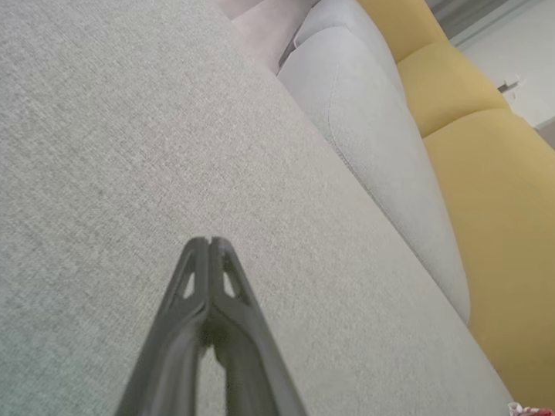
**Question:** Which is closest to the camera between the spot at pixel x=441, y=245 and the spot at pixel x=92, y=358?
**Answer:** the spot at pixel x=92, y=358

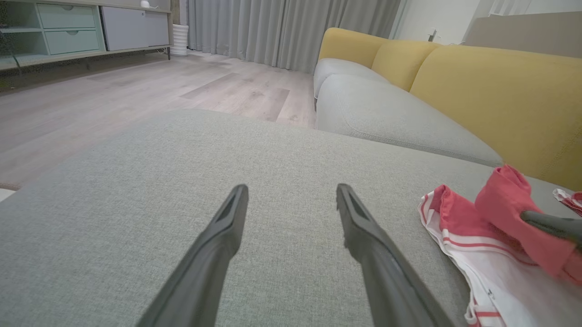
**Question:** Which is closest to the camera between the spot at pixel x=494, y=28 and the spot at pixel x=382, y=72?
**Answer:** the spot at pixel x=494, y=28

